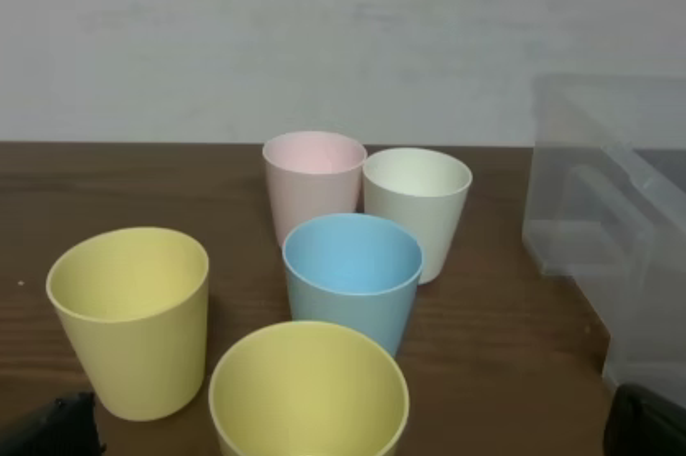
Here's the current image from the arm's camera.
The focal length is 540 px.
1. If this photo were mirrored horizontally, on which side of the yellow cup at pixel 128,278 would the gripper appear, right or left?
left
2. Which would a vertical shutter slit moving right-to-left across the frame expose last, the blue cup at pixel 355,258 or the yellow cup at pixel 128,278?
the yellow cup
